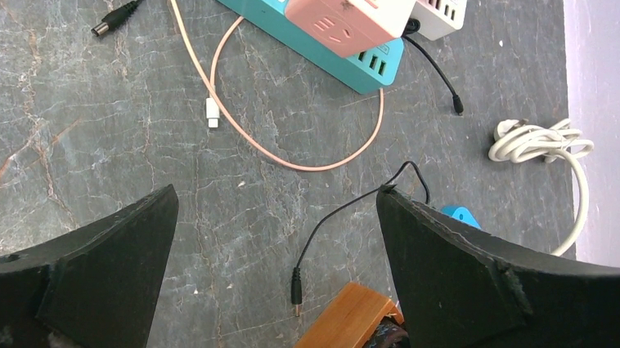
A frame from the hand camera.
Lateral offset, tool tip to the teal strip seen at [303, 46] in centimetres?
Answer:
right by 2 cm
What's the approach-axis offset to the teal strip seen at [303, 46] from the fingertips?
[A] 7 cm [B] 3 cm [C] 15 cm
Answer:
[C]
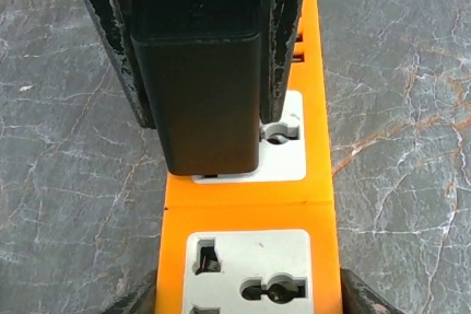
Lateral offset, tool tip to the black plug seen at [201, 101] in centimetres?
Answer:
left by 1 cm
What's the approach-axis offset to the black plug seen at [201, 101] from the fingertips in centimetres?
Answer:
1 cm
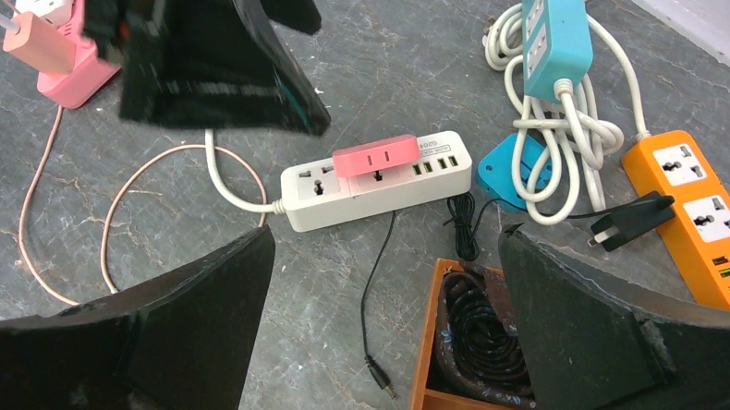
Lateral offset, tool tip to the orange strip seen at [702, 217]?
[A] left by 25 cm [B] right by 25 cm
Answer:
[B]
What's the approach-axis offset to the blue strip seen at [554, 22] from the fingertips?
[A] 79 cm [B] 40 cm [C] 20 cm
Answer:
[C]
